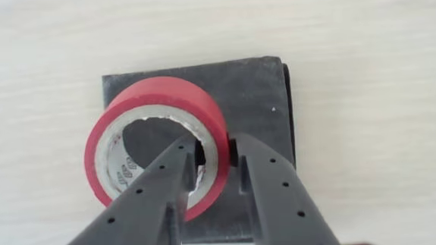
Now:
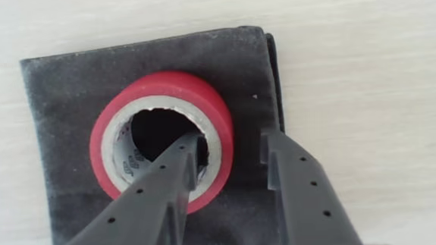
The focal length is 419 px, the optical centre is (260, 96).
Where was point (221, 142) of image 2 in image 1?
moved
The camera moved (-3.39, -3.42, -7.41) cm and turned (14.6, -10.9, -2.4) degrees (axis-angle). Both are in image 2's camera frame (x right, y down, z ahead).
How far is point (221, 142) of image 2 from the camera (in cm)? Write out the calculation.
In image 1: it moved, so can't triangulate
Depth ≈ 13.9 cm
